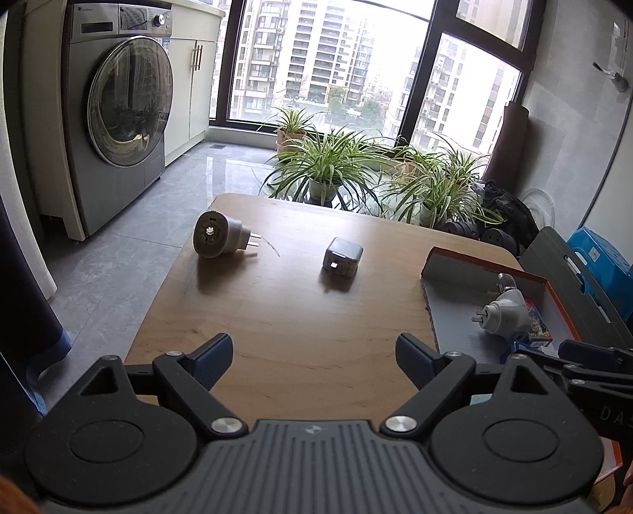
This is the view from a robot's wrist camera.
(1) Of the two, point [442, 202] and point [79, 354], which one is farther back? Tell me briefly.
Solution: Point [442, 202] is deeper.
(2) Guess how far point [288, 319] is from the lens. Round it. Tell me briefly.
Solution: Roughly 29 cm from the viewpoint.
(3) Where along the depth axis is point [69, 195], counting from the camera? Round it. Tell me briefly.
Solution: Its depth is about 66 cm.
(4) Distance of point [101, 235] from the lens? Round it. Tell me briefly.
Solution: Estimated at 84 cm.
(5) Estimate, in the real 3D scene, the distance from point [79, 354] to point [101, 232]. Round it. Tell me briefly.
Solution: Best guess: 51 cm.
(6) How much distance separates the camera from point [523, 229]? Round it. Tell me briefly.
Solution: The camera is 111 cm from point [523, 229].
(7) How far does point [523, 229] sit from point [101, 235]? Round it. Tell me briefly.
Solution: They're about 174 cm apart.
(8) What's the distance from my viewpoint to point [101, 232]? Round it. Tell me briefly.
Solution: I'd estimate 86 cm.
